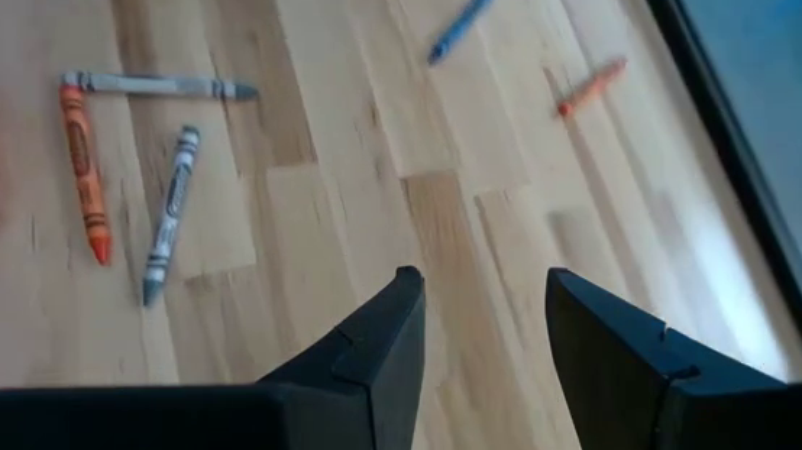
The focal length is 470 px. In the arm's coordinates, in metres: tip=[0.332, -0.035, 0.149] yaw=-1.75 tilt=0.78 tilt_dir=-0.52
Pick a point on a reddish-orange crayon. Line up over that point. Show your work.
Reddish-orange crayon: pixel (71, 96)
Spot straight below the gripper: (374, 341)
Gap right in the picture ~ -0.159 m
Gap up in the picture ~ 0.109 m
Picture right, in the arm's axes = (cos(yaw), sin(yaw)) = (cos(-1.75), sin(-1.75)) = (-0.178, -0.984)
Picture up, in the arm's axes = (-sin(yaw), cos(yaw)) = (0.984, -0.178)
Move = gap right * picture right + gap up * picture up = -0.159 * (-0.178, -0.984) + 0.109 * (0.984, -0.178) = (0.136, 0.137) m
Goal = tip + move = (0.332, -0.035) + (0.136, 0.137) = (0.468, 0.102) m
Distance to move = sqrt(0.136**2 + 0.137**2) = 0.193 m
Lined up to begin with (within 0.02 m)? 0.193 >= 0.02, so no
